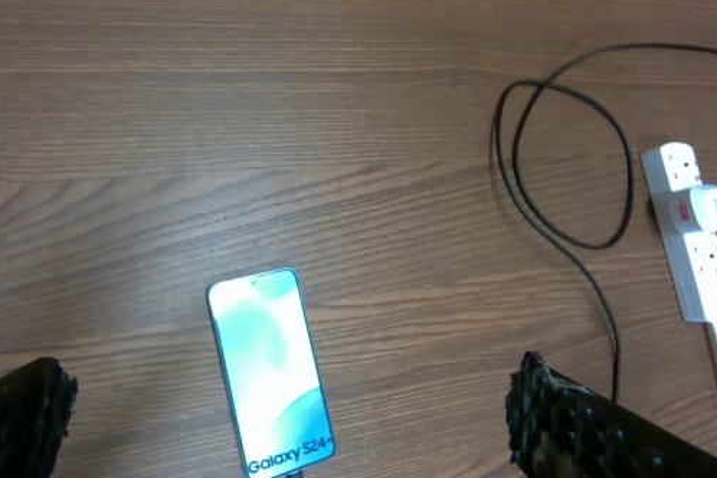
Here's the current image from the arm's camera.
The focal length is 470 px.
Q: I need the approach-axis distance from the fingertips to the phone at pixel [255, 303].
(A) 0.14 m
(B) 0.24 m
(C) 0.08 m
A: B
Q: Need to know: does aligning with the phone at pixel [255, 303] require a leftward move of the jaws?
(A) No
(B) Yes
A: B
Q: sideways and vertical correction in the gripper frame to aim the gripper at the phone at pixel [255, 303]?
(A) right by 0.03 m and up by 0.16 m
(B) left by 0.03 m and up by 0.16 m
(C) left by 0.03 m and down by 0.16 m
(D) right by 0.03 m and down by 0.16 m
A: C
